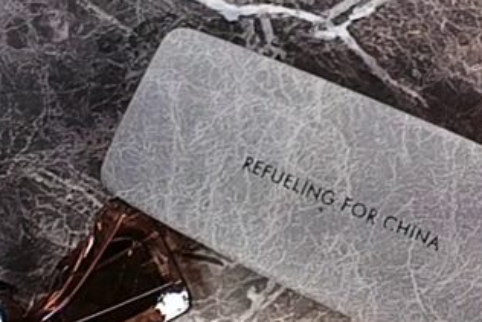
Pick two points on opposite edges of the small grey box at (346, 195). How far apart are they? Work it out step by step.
Real size ~ 6.4 cm
Endpoints: (305, 293), (386, 105)
Size in pixels = sqrt((386 - 305)**2 + (293 - 105)**2) = 205 px
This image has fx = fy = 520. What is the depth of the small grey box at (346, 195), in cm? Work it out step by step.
Distance from the camera = focal length * real size / size in pixels = 520 * 6.4 / 205 = 16.2 cm
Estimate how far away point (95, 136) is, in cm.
22.0
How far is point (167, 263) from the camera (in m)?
0.191
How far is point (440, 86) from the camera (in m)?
0.194
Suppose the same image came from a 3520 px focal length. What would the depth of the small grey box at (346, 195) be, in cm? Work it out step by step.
Distance from the camera = focal length * real size / size in pixels = 3520 * 6.4 / 205 = 109.9 cm
